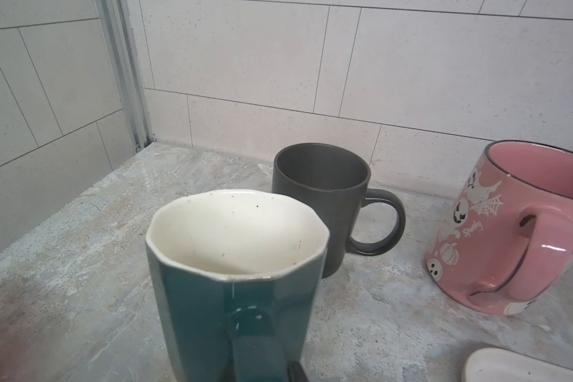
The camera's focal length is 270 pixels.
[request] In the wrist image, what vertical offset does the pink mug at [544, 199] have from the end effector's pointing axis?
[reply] 16 mm up
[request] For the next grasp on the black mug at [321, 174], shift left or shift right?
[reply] right
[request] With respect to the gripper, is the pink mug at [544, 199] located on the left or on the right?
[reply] right
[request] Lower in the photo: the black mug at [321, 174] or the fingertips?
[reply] the fingertips
